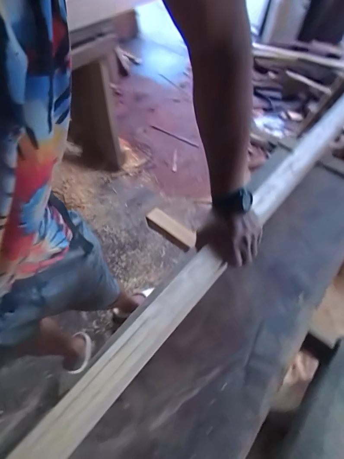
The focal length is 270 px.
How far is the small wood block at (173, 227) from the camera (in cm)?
69.7
